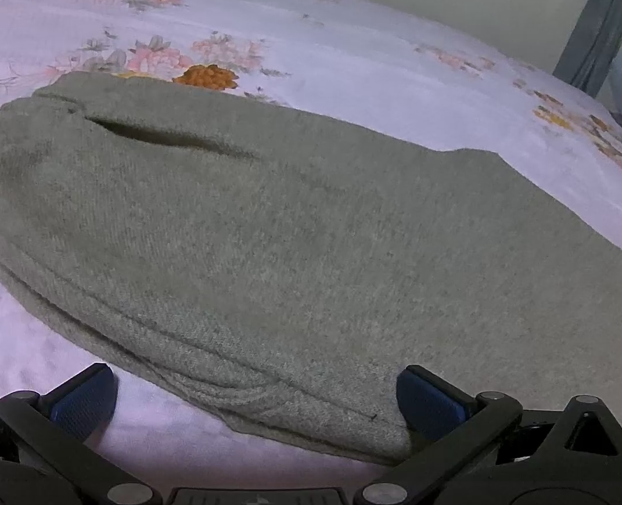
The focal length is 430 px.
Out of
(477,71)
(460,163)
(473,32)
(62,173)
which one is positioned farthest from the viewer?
(473,32)

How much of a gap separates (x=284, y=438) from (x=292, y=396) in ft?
0.049

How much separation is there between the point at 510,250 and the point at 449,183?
61mm

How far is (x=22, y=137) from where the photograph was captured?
0.162 metres

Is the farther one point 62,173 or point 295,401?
point 62,173

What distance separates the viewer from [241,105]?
0.274 metres

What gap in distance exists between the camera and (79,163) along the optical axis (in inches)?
6.58

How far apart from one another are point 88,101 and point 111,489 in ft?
0.668

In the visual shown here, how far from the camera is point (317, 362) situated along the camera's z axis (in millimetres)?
146

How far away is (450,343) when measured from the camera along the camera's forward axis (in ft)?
0.588

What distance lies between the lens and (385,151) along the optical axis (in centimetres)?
28.2

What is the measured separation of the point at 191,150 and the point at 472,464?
0.617ft

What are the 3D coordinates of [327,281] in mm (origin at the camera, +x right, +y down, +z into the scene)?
(7, 12, 180)

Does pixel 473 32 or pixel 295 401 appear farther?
pixel 473 32

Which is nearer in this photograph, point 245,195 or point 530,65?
point 245,195

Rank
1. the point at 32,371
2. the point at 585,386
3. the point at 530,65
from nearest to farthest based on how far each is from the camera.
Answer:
the point at 32,371 → the point at 585,386 → the point at 530,65

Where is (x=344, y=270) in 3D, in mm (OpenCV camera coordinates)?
(15, 8, 188)

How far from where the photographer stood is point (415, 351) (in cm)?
16.9

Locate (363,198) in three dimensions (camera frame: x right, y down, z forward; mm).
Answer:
(28, -29, 229)

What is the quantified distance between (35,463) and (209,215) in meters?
0.132

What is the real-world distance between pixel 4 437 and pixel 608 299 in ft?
1.124

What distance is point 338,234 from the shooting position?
203mm

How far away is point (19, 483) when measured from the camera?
1.99 inches
